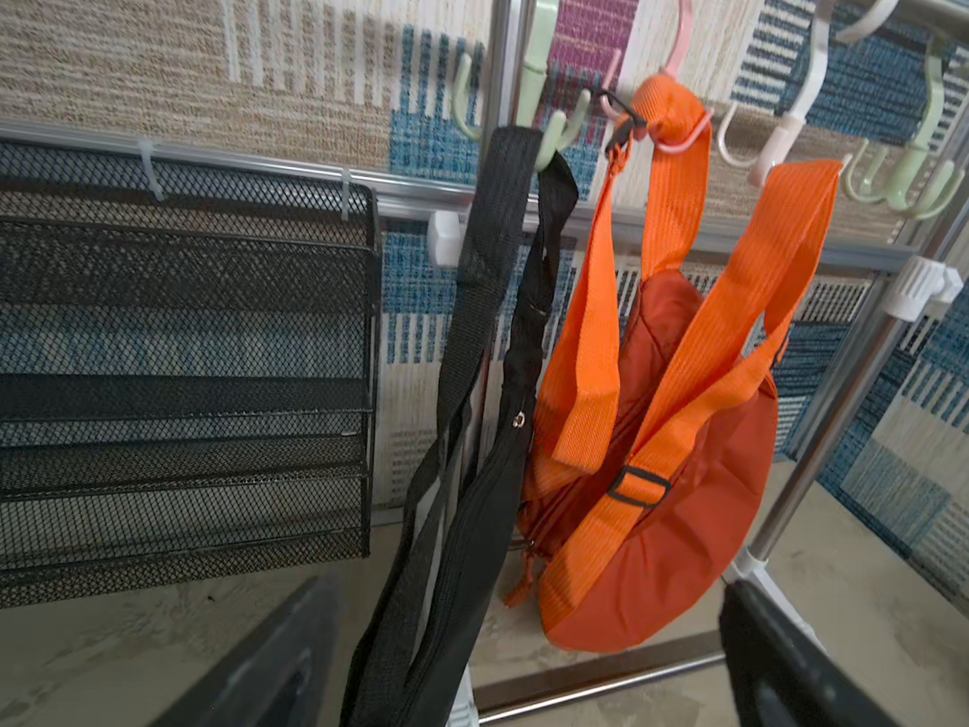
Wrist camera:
Query: Work out how far the gripper fingertips are from the orange strap at x=711, y=379. Report lengths in metres.
Result: about 0.248 meters
